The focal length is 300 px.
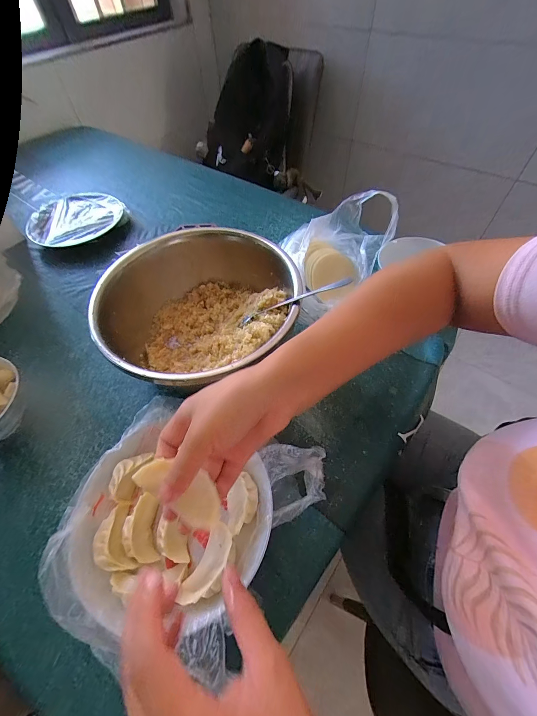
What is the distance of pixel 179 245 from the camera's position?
1.445ft

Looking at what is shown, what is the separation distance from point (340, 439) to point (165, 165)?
0.80 m

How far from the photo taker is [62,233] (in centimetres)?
59.3

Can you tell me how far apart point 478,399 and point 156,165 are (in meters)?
1.38

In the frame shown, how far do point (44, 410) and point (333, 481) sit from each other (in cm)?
39.1

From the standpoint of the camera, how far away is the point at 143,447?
1.137 ft

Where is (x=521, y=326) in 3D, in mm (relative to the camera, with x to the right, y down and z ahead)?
(190, -24, 224)

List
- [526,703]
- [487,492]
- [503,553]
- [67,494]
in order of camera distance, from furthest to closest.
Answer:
[67,494]
[487,492]
[503,553]
[526,703]

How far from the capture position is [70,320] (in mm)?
491

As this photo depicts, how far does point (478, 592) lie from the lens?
203 mm

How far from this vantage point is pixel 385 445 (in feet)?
1.20

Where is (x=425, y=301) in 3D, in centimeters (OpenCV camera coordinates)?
(13.9, -4.9, 26.2)

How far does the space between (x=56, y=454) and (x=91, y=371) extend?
0.12m

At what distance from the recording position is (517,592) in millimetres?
180

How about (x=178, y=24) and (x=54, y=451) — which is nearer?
(x=54, y=451)

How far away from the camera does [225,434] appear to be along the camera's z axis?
203mm

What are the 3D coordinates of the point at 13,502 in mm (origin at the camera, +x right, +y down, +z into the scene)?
(-297, 168, 346)

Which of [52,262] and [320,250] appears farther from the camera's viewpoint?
[52,262]

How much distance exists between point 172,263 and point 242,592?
427mm

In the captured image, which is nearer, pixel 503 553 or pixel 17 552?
pixel 503 553

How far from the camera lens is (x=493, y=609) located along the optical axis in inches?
7.50

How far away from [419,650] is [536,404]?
1133mm

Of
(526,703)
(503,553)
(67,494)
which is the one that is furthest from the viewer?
(67,494)
